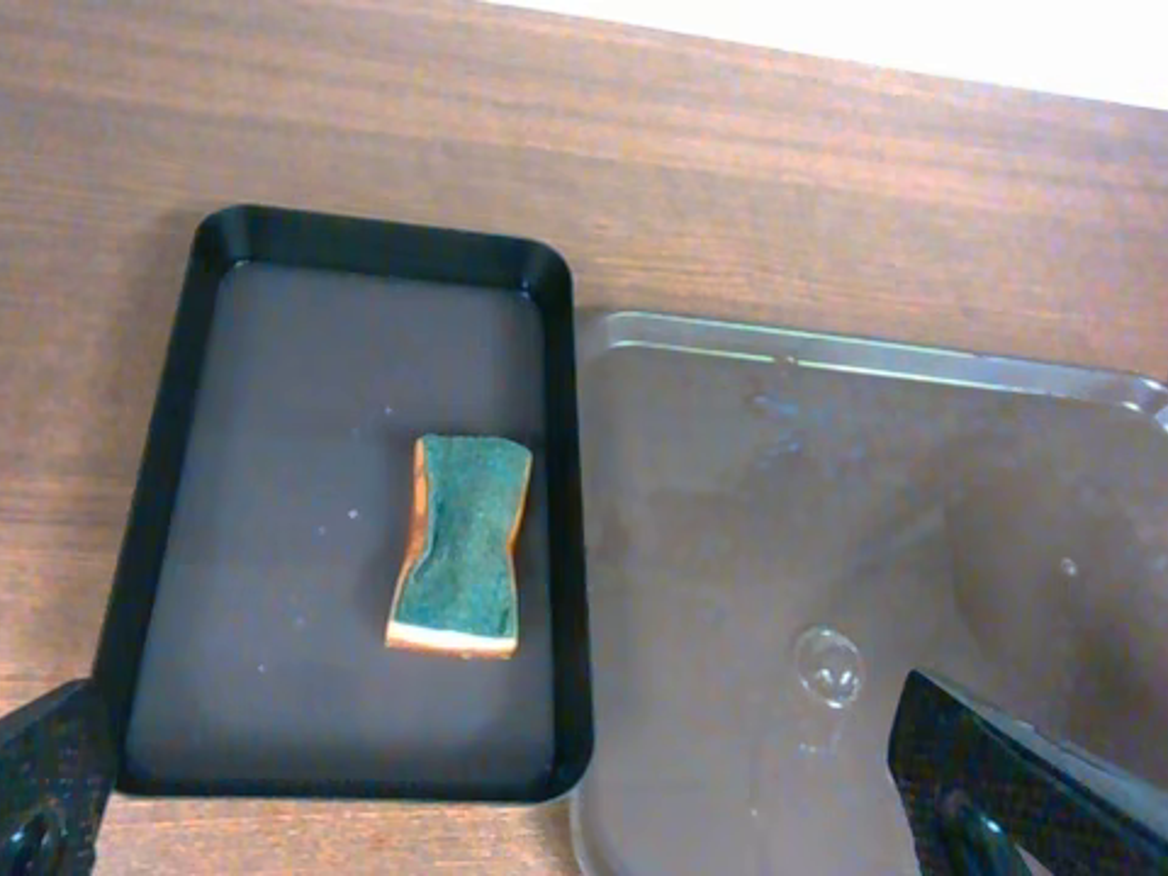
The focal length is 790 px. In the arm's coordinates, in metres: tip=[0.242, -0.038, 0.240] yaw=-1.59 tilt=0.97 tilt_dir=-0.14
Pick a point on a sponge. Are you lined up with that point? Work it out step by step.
Sponge: pixel (453, 597)
Spot straight below the gripper: (392, 821)
Offset right in the picture: about 0.017 m
Offset up in the picture: about 0.083 m
Picture right, in the arm's axes = (cos(yaw), sin(yaw)) = (cos(-1.59), sin(-1.59)) = (-0.019, -1.000)
Picture up, in the arm's axes = (-sin(yaw), cos(yaw)) = (1.000, -0.019)
Move = offset right * picture right + offset up * picture up = 0.017 * (-0.019, -1.000) + 0.083 * (1.000, -0.019) = (0.083, -0.019) m
New position = tip + move = (0.242, -0.038) + (0.083, -0.019) = (0.325, -0.057) m
Length of the move = sqrt(0.083^2 + (-0.019)^2) = 0.085 m
Lined up (within 0.02 m)? 0.085 >= 0.02, so no
